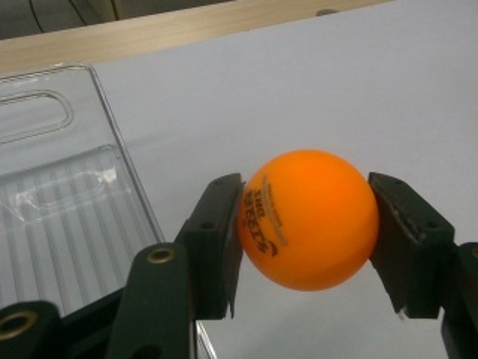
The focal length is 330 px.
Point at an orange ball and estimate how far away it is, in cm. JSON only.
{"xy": [306, 211], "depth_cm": 6.8}
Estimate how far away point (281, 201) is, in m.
0.071
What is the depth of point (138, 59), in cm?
31.7
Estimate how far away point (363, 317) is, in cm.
20.5
